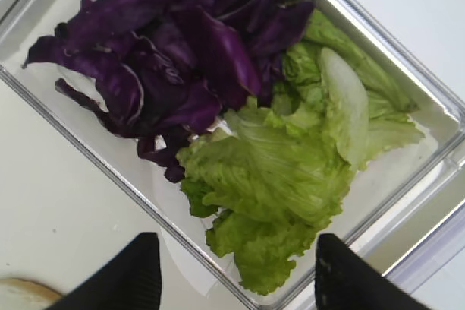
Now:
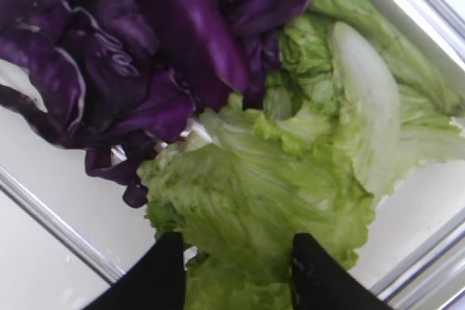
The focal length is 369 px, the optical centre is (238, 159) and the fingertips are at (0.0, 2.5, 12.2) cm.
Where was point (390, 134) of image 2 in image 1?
[361, 125]
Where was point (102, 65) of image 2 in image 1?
[156, 76]
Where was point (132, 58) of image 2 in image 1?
[179, 71]
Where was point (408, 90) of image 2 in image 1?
[374, 94]
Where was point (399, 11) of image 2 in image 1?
[365, 39]
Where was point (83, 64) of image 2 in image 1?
[140, 76]
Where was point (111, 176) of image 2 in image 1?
[156, 158]
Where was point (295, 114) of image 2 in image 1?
[294, 112]
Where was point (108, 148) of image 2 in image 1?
[152, 139]
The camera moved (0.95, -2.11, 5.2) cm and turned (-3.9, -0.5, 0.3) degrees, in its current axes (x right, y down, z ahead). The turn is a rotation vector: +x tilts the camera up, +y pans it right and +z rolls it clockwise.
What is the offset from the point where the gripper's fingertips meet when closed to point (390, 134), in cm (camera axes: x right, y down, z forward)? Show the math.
Match in image 1: (361, 125)
Lens distortion: small
Corrected for the turn = (361, 125) rotated by (3.9, 0.5, -0.3) degrees = (365, 99)
Disparity in y = 99 - 134 = -35 px
Pixels from centre = 99 - 159 = -60 px
Depth = (focal length · move down - pixels from centre · move ahead) / disparity = (369 · (-2.11) - (-60) · 5.2) / (-35) = (-778.59 - (-312)) / (-35) = -466.59 / (-35) = 13.3 cm
Right of the camera = (x - centre x) · depth / focal length = (390 - 238) · 13.3 / 369 = 5.5 cm
Down from the camera = (y - centre y) · depth / focal length = (134 - 159) · 13.3 / 369 = -0.9 cm
Offset = (right, down, depth) - fingertips = (5.5, -0.9, 13.3) - (0.0, 2.5, 12.2) = (5.5, -3.4, 1.1) cm
Between the fingers? no
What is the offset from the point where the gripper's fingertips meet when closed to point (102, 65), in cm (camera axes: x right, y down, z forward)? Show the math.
Match in image 1: (156, 76)
Lens distortion: small
Corrected for the turn = (156, 76) rotated by (3.9, 0.5, -0.3) degrees = (157, 50)
Disparity in x = 157 - 102 = 55 px
Pixels from centre = 157 - 238 = -81 px
Depth = (focal length · move right - pixels from centre · move ahead) / disparity = (369 · 0.95 - (-81) · 5.2) / 55 = (350.55 - (-421.2)) / 55 = 771.75 / 55 = 14.0 cm
Right of the camera = (x - centre x) · depth / focal length = (102 - 238) · 14.0 / 369 = -5.2 cm
Down from the camera = (y - centre y) · depth / focal length = (65 - 159) · 14.0 / 369 = -3.6 cm
Offset = (right, down, depth) - fingertips = (-5.2, -3.6, 14.0) - (0.0, 2.5, 12.2) = (-5.2, -6.1, 1.8) cm
Between the fingers? no
